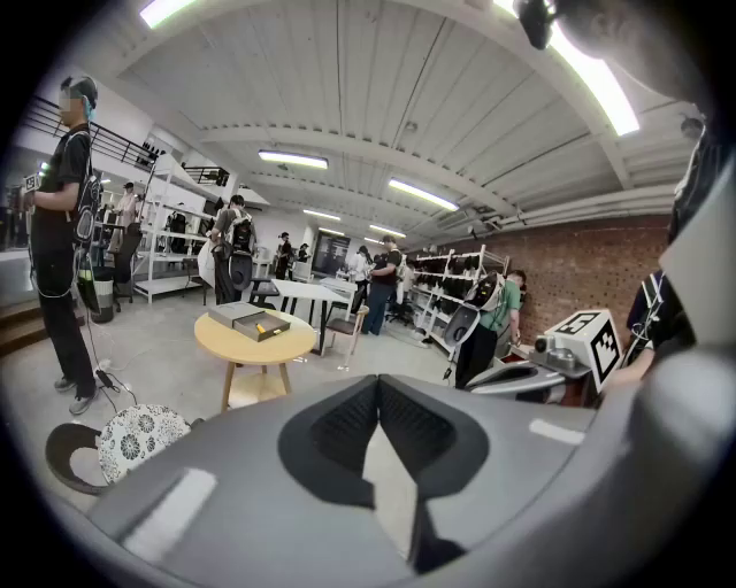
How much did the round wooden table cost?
The photo can't show what the table cost.
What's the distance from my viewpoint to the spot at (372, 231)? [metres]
5.3 meters
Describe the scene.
A wide fisheye view shows a large indoor workspace with a white ceiling, strip lights and a brick wall on the right. Several people stand around, some wearing backpack-like gear, among tables and shelving. A dark gripper fills the bottom of the view.
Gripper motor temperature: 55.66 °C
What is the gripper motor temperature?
55.66 °C
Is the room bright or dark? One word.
Bright
